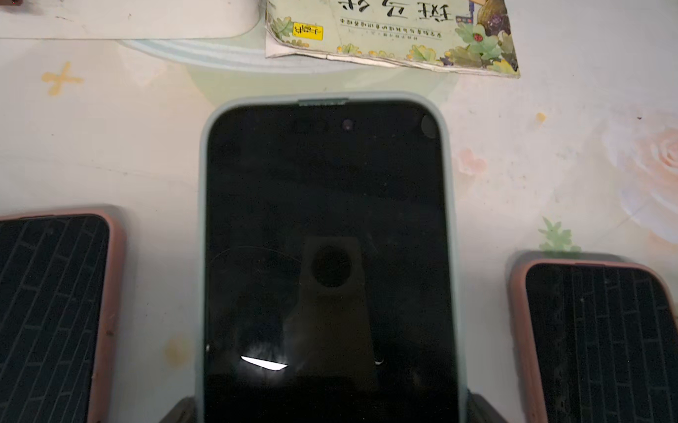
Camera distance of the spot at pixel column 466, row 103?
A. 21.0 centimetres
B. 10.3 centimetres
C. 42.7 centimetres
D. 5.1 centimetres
A
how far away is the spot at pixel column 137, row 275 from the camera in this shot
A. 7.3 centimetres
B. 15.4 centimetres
B
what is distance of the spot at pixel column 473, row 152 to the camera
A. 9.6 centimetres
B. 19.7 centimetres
B
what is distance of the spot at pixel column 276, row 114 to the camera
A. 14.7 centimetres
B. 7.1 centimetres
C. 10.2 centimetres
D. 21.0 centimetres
C
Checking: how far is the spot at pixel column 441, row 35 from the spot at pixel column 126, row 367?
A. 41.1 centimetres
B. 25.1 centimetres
B
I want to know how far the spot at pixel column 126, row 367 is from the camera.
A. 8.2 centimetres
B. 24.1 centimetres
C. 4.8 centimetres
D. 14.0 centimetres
D
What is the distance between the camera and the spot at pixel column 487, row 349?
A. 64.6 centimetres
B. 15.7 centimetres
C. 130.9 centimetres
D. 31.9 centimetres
B
